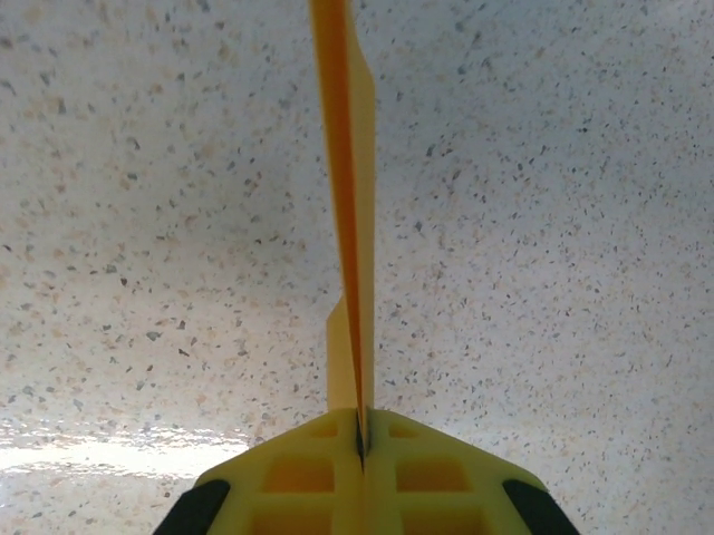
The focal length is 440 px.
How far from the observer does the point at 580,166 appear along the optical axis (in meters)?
0.215

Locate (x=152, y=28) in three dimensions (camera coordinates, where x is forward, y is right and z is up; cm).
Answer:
(14.0, -6.7, 7.9)

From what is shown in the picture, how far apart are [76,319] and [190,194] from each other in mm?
56

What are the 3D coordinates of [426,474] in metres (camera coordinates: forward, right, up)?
(0.072, 0.011, -0.033)

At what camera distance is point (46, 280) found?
0.139 m

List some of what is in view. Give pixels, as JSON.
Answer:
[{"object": "paper plane", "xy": [348, 223]}]

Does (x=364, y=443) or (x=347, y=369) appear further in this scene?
(x=347, y=369)

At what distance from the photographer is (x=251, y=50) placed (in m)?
0.152

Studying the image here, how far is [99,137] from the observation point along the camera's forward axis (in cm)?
13.9

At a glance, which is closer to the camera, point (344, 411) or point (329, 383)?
point (344, 411)

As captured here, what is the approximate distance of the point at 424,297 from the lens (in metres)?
0.192

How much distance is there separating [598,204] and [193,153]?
19.5 cm

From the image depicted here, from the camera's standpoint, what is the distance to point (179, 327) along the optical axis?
0.156 m

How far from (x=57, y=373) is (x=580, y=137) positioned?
0.242m

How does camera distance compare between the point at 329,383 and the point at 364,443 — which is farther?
the point at 329,383

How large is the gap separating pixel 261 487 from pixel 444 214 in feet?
0.485

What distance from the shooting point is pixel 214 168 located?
0.153 m

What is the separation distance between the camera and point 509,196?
7.93 inches
